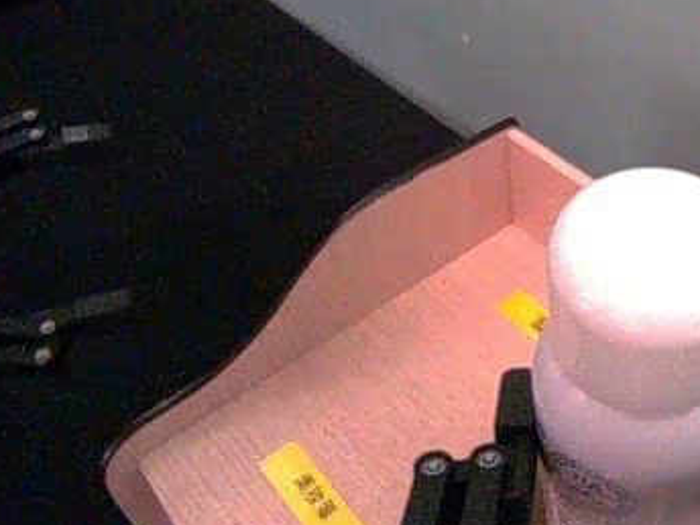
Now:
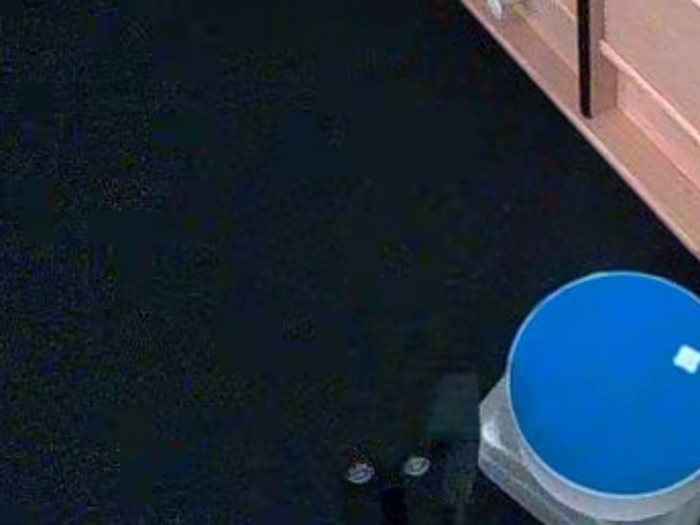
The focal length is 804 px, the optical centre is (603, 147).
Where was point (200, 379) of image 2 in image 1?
out of view
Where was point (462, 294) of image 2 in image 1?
out of view
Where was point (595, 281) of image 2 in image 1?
out of view
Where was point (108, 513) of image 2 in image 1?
out of view
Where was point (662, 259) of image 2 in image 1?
out of view
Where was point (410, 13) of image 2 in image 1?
out of view
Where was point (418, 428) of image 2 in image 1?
out of view
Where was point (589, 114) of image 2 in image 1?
out of view
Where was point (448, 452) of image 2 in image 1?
on the gripper
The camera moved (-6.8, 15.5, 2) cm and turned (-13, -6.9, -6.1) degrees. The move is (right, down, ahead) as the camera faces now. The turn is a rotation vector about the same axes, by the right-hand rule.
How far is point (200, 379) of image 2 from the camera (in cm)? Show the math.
Match in image 1: out of view, so can't triangulate
Depth ≈ 24.0 cm
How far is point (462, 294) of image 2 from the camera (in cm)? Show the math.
Match in image 1: out of view, so can't triangulate
Depth ≈ 25.7 cm
